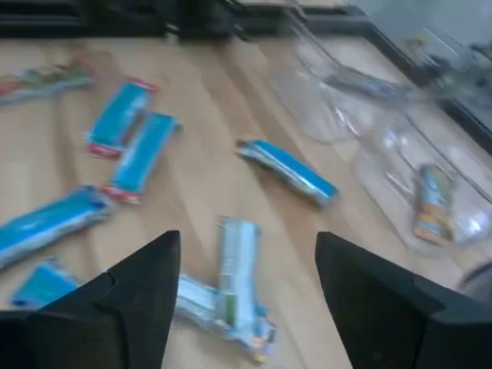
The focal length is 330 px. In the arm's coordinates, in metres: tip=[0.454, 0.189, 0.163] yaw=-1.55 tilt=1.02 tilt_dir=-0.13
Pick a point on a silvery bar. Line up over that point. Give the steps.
Silvery bar: at (237, 255)
Where the gripper would land: (179, 350)
Offset right in the image ≈ 0.042 m
Offset up in the image ≈ 0.072 m
Image right, in the arm's axes = (cos(yaw), sin(yaw)) = (cos(-1.55), sin(-1.55)) = (0.021, -1.000)
Image up, in the arm's axes = (-sin(yaw), cos(yaw)) = (1.000, 0.021)
Move = offset right * image right + offset up * image up = 0.042 * (0.021, -1.000) + 0.072 * (1.000, 0.021) = (0.073, -0.040) m
Target = tip + move = (0.454, 0.189) + (0.073, -0.040) = (0.527, 0.149) m
Length of the move = sqrt(0.073^2 + (-0.040)^2) = 0.083 m
Lined up before the move (within 0.02 m)? 0.083 >= 0.02, so no
